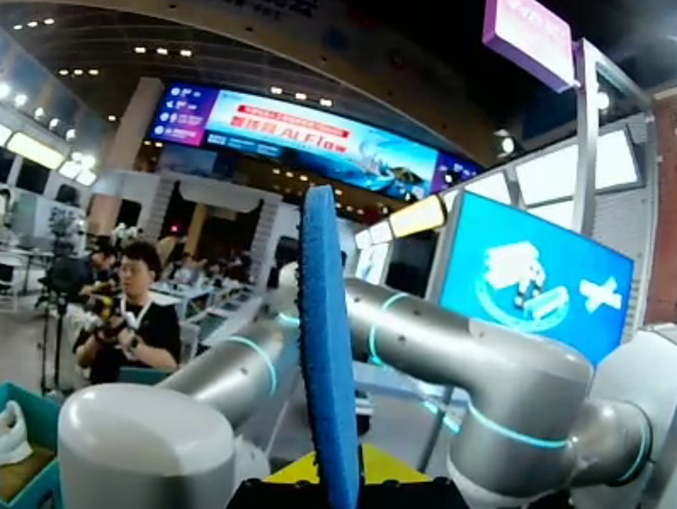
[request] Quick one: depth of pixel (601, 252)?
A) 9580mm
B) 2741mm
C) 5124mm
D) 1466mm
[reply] D) 1466mm
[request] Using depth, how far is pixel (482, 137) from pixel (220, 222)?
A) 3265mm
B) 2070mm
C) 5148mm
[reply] C) 5148mm
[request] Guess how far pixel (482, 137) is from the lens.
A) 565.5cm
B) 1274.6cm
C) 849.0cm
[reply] A) 565.5cm
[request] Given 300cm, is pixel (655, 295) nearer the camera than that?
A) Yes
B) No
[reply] A) Yes
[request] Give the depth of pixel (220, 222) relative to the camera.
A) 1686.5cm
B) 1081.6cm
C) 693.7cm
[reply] C) 693.7cm
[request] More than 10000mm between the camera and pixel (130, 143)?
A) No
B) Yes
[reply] A) No
